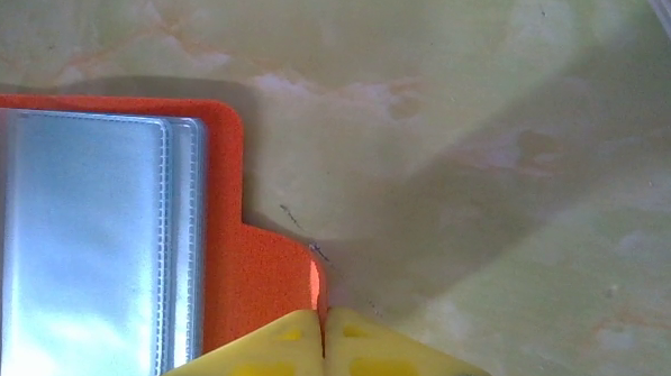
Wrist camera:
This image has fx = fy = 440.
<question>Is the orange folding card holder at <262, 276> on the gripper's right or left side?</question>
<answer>left</answer>
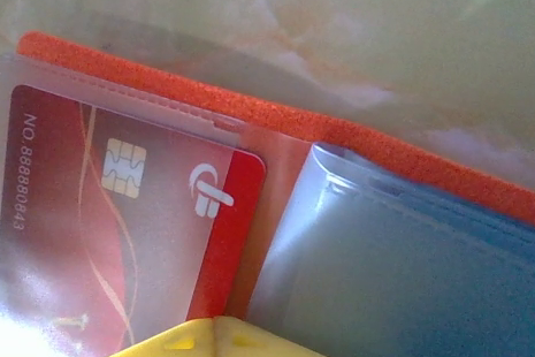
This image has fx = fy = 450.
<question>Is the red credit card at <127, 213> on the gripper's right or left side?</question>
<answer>left</answer>
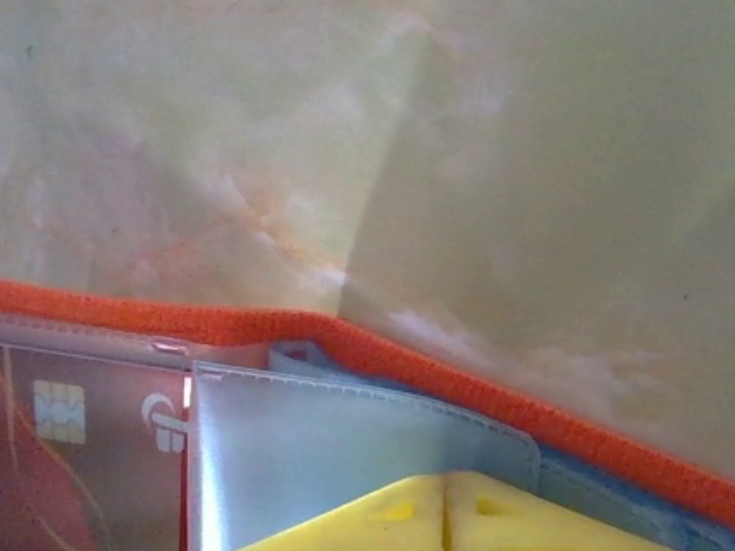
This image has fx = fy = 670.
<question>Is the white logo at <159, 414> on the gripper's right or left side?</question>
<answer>left</answer>
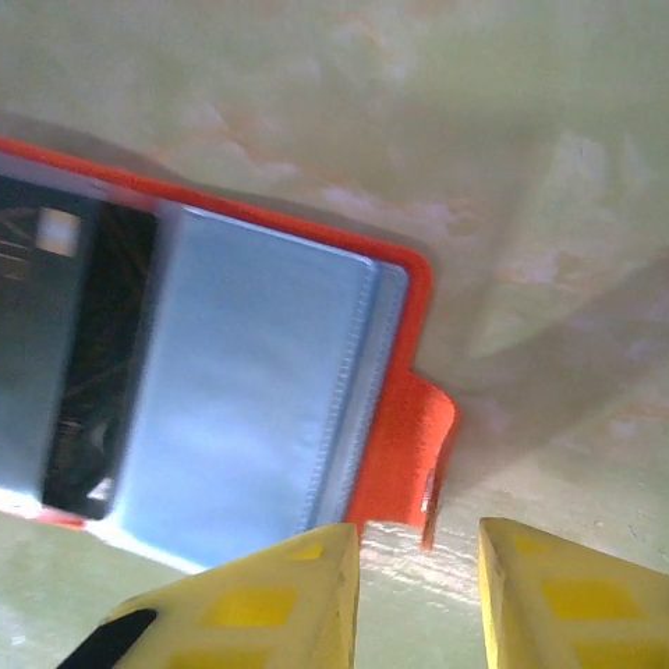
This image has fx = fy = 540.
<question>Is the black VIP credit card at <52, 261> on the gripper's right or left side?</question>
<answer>left</answer>
